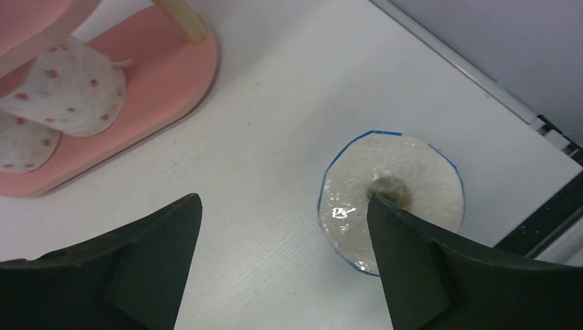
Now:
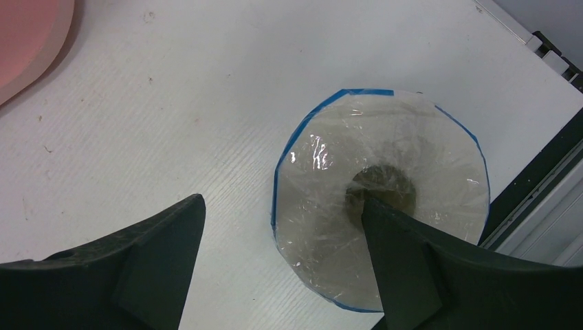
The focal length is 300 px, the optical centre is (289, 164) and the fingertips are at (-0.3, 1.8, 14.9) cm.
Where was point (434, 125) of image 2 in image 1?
[426, 156]
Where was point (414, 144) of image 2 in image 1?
[413, 166]
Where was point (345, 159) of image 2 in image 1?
[367, 170]
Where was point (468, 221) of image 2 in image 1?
[448, 219]
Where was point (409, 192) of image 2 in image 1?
[408, 195]
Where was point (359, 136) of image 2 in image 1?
[377, 157]
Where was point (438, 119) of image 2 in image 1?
[429, 153]
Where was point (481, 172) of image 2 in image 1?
[457, 188]
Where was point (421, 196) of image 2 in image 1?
[416, 198]
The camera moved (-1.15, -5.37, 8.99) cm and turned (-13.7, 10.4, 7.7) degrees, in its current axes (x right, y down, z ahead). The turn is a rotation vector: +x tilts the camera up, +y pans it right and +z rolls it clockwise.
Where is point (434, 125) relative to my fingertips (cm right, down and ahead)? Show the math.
Match in image 1: (426, 156)
Lens distortion: small
With the camera's turn undone = (426, 156) rotated by (13.7, -10.4, -7.7) degrees = (362, 71)
Parallax in x = 362 - 434 = -72 px
Pixels from centre = 362 - 289 = 73 px
Depth = (focal length × move right - pixels from centre × move ahead) / parallax = (300 × (-1.15) - 73 × 8.99) / (-72) = (-345 - 656.27) / (-72) = -1001.27 / (-72) = 13.9 cm
Right of the camera = (x - centre x) × depth / focal length = (434 - 289) × 13.9 / 300 = 6.7 cm
Down from the camera = (y - centre y) × depth / focal length = (125 - 164) × 13.9 / 300 = -1.8 cm
Offset = (right, down, depth) - fingertips = (6.7, -1.8, 13.9) - (-0.3, 1.8, 14.9) = (7.0, -3.6, -1.0) cm
Between the fingers? no
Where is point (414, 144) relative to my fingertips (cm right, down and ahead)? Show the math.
Match in image 1: (413, 166)
Lens distortion: small
With the camera's turn undone = (413, 166) rotated by (13.7, -10.4, -7.7) degrees = (350, 82)
Parallax in x = 350 - 414 = -64 px
Pixels from centre = 350 - 289 = 61 px
Depth = (focal length × move right - pixels from centre × move ahead) / parallax = (300 × (-1.15) - 61 × 8.99) / (-64) = (-345 - 548.39) / (-64) = -893.39 / (-64) = 14.0 cm
Right of the camera = (x - centre x) × depth / focal length = (414 - 289) × 14.0 / 300 = 5.8 cm
Down from the camera = (y - centre y) × depth / focal length = (144 - 164) × 14.0 / 300 = -0.9 cm
Offset = (right, down, depth) - fingertips = (5.8, -0.9, 14.0) - (-0.3, 1.8, 14.9) = (6.1, -2.7, -0.9) cm
Between the fingers? no
